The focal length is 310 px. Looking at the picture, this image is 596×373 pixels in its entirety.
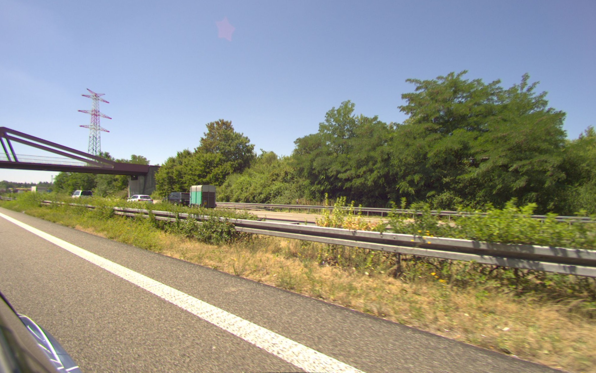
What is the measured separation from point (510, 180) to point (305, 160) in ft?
65.2

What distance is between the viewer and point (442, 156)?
24.1 meters

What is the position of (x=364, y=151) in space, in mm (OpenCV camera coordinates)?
(6362, -2961, 27779)

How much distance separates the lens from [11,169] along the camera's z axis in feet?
176

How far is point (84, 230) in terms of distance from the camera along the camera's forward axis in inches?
468

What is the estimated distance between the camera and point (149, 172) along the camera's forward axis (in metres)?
65.3

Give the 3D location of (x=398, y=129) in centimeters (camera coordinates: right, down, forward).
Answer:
(915, -476, 2697)

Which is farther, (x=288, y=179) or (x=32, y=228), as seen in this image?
(x=288, y=179)

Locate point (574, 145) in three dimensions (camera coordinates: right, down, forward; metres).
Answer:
(19.46, -2.71, 21.46)

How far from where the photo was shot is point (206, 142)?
5663cm

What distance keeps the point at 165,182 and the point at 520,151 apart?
185 feet

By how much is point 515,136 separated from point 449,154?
4.44m

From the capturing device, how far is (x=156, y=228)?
1071 centimetres

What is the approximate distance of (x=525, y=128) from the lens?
20.2m

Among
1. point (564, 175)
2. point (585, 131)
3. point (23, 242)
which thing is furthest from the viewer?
point (585, 131)

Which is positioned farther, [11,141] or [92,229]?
[11,141]

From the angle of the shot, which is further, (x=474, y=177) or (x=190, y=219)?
(x=474, y=177)

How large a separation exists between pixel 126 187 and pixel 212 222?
79303mm

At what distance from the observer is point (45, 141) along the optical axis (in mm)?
52537

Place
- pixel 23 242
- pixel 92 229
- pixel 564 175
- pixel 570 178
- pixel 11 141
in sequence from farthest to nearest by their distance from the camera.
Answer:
pixel 11 141 > pixel 570 178 > pixel 564 175 > pixel 92 229 > pixel 23 242

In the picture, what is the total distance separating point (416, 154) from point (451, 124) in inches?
174

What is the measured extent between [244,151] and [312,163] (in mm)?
25115

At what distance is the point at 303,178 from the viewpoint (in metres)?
36.6
